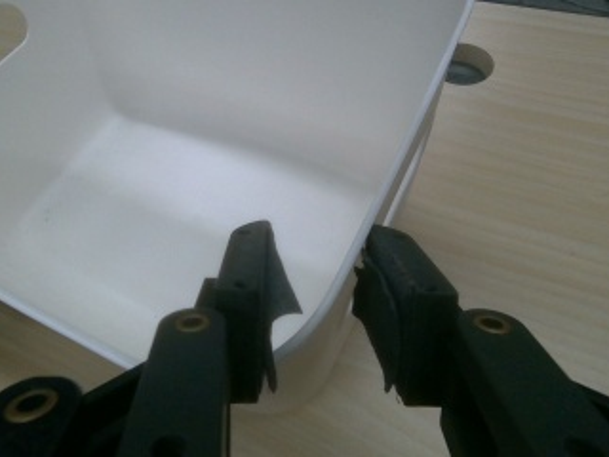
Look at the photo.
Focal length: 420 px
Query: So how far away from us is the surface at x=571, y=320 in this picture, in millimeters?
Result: 235 millimeters or so.
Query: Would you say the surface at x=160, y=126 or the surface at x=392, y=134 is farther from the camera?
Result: I think the surface at x=160, y=126.
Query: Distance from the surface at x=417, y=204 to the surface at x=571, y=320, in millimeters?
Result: ~107 millimeters
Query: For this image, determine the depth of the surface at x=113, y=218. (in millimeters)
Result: It's 270 millimeters away.
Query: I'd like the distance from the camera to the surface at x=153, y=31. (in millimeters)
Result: Estimated at 260 millimeters.
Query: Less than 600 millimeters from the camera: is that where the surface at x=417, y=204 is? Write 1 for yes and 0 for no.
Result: 1
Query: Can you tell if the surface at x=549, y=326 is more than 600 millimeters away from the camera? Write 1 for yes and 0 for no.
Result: 0
